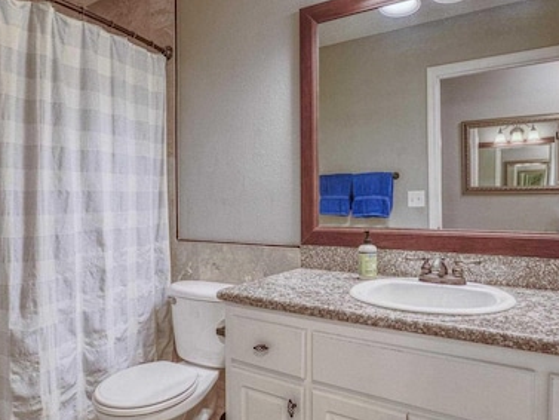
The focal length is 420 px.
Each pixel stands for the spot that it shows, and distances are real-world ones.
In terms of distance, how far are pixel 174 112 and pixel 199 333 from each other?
3.79 ft

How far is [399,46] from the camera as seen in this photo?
1619mm

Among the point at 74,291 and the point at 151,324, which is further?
the point at 151,324

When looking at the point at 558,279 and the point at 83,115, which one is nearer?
the point at 558,279

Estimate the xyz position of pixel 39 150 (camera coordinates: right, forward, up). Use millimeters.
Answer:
(-945, 1641, 235)

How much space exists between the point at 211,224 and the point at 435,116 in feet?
3.84

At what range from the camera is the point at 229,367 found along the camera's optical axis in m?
1.41

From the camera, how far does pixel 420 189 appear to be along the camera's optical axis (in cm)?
160

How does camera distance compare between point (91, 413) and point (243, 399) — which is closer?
point (243, 399)

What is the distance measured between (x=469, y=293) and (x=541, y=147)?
54cm

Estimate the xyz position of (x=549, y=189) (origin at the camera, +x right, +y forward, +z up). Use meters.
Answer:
(0.88, 1.38, 0.07)

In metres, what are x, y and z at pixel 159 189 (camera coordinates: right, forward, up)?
(-0.63, 2.22, 0.11)

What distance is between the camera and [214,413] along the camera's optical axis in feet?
6.86

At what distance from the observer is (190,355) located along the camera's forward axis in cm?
194

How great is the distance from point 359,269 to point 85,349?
1.25 meters

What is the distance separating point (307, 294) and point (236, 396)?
42 cm

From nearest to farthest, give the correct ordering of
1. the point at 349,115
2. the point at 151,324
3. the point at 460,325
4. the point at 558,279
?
the point at 460,325, the point at 558,279, the point at 349,115, the point at 151,324

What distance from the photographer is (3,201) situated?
1.56 metres

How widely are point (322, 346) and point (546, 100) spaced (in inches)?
42.4

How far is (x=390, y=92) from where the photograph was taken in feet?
5.40

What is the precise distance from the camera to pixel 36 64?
1.65 metres

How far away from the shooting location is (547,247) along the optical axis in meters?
1.35

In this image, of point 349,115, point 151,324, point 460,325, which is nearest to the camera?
point 460,325
